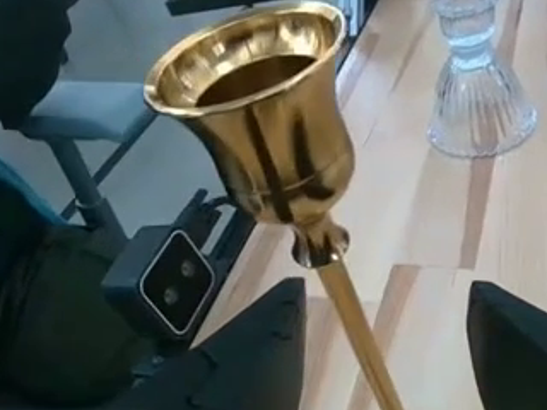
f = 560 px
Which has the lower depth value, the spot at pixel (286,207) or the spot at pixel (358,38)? The spot at pixel (286,207)
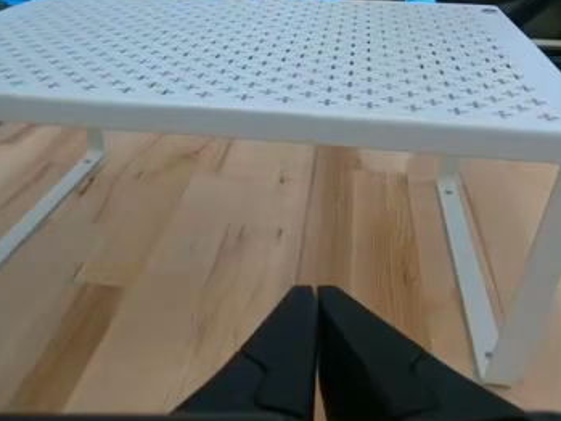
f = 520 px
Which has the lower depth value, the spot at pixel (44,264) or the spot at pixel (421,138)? The spot at pixel (421,138)
